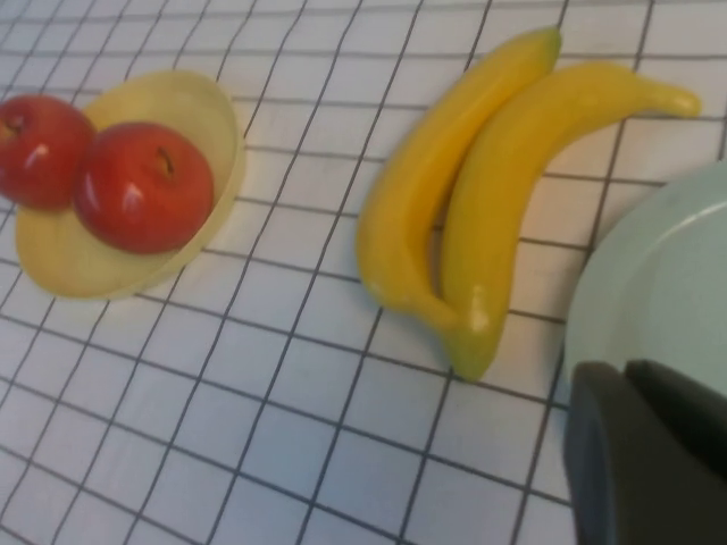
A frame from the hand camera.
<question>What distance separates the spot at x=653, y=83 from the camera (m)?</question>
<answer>0.350m</answer>
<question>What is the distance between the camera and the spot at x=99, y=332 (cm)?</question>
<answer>46.4cm</answer>
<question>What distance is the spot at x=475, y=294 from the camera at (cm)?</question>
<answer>31.9cm</answer>
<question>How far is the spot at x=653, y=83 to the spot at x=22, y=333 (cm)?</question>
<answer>43.7cm</answer>
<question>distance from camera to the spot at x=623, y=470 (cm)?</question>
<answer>8.1cm</answer>
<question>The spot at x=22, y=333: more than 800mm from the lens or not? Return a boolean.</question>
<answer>false</answer>
